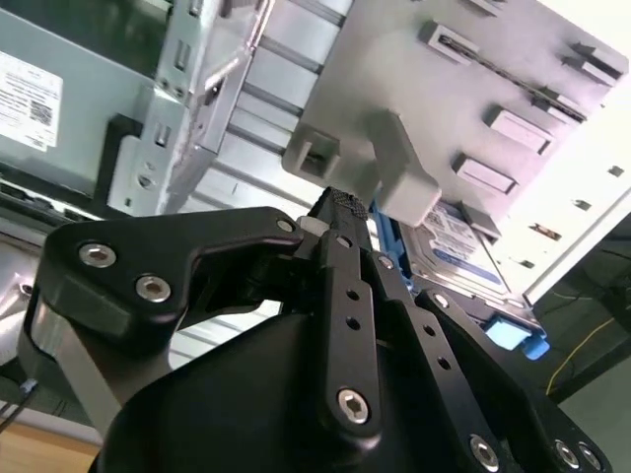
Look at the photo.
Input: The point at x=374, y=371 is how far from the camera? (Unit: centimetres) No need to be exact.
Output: 8 centimetres.
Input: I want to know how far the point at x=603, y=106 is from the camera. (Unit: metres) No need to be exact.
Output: 0.33 metres.
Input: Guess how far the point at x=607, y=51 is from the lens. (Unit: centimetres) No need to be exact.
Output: 30 centimetres.
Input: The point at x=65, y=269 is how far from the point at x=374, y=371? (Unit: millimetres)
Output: 59 millimetres.
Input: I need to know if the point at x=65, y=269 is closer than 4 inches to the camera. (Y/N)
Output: Y.
